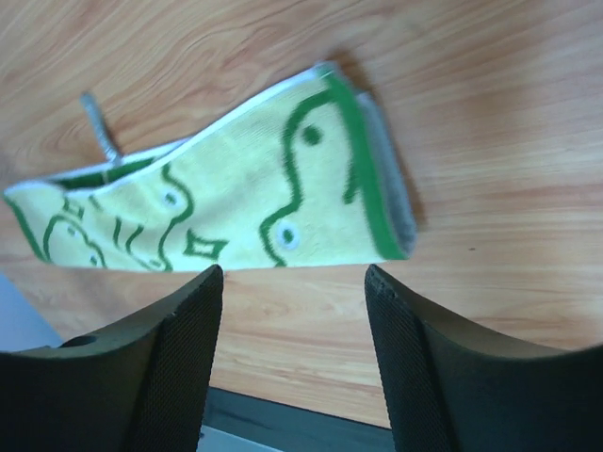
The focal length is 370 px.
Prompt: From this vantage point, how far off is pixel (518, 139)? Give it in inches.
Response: 6.9

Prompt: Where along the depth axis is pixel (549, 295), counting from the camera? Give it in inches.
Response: 8.4

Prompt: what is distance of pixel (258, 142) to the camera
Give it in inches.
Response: 9.3

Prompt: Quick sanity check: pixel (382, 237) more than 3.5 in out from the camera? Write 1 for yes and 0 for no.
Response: 1

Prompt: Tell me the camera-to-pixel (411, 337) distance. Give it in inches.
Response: 3.6

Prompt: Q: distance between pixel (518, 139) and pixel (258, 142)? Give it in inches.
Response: 5.8

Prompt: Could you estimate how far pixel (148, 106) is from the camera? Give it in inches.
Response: 10.7

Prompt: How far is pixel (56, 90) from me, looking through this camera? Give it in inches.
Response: 12.2

